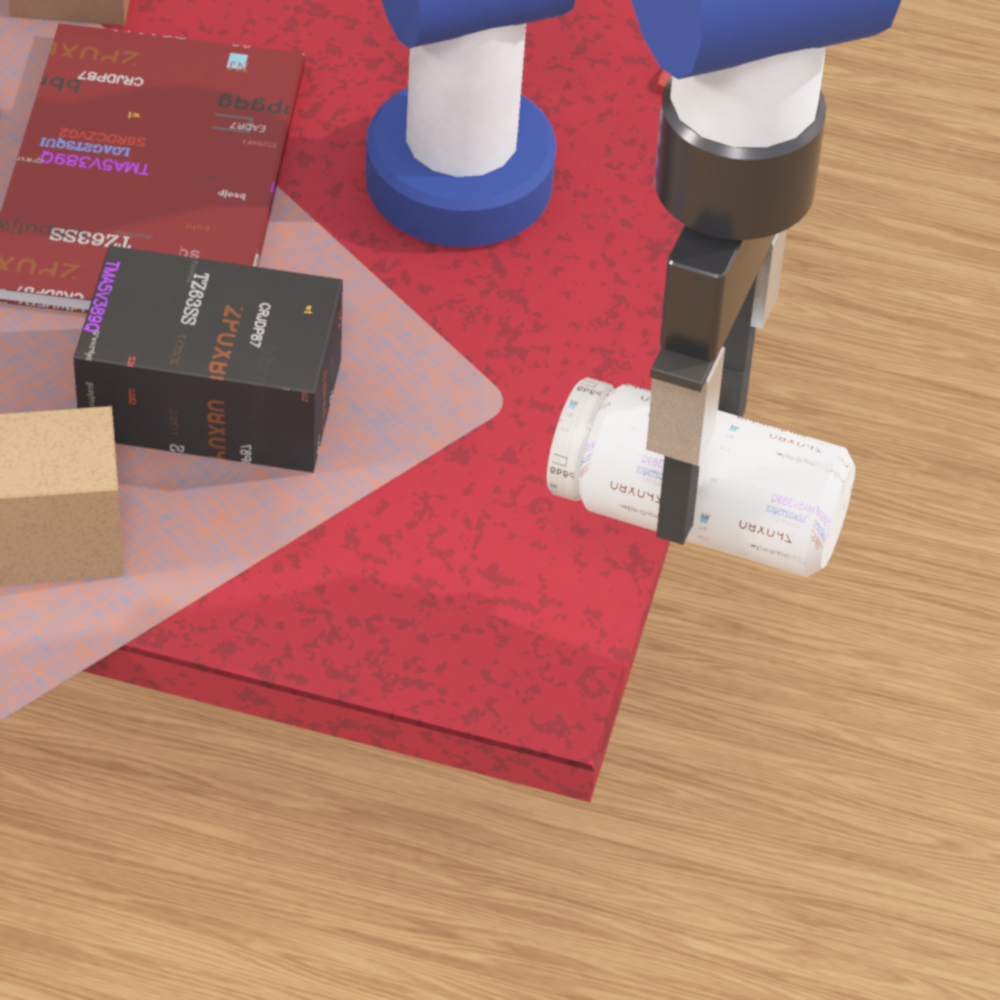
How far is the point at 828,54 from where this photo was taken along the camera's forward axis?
8.756ft

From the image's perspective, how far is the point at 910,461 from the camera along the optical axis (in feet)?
7.823

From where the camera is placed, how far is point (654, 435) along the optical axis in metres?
1.314

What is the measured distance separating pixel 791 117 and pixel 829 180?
54.04 inches

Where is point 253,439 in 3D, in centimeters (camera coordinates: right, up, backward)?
(-12.0, 3.0, -151.9)

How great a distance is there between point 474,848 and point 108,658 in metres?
0.712

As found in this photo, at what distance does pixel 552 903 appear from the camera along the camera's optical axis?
2.118 m

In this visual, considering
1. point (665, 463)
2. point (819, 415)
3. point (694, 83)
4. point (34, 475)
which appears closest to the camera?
point (694, 83)

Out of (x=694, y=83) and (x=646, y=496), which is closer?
(x=694, y=83)

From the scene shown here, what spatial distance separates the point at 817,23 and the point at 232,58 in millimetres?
598

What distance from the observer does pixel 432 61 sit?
61.62 inches

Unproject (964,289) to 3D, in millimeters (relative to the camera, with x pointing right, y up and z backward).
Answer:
(373, 169, -2502)

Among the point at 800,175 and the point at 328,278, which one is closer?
the point at 800,175

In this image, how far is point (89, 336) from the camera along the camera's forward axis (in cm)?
150.0

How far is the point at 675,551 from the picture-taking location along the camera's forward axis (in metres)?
2.317

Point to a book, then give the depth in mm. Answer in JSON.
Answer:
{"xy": [143, 158], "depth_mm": 1648}

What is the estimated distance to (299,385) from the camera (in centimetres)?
148.7

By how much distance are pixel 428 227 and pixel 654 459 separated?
293 mm
